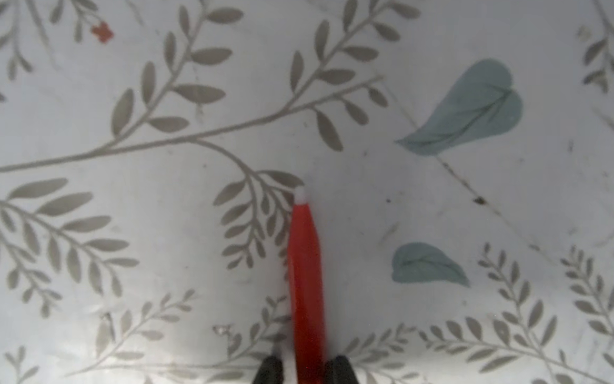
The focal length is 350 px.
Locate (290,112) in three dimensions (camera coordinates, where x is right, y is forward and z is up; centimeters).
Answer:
(-0.4, 8.3, 1.8)

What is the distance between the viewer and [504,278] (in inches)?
3.92

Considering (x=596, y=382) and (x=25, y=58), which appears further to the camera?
(x=596, y=382)

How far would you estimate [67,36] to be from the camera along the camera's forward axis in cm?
7.5

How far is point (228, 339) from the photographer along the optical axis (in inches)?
3.76

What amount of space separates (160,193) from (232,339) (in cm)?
4.1

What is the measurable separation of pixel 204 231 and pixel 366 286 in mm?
44

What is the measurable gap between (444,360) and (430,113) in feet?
0.22

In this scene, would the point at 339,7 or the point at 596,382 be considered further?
the point at 596,382

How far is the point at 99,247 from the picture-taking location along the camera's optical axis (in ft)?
0.28

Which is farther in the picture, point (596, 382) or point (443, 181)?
point (596, 382)

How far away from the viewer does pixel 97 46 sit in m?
0.08

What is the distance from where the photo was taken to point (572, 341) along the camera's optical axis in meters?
0.11

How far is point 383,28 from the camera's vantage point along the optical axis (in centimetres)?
8.1

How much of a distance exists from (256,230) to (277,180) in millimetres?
13

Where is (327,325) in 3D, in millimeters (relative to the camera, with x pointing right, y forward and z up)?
(6, 97, -34)

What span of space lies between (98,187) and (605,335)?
0.482 ft

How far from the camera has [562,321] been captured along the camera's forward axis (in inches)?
4.14

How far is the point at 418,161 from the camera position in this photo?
0.292 ft

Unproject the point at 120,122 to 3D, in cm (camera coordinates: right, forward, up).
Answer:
(-4.2, 8.0, 1.5)

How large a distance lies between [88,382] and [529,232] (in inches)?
4.83
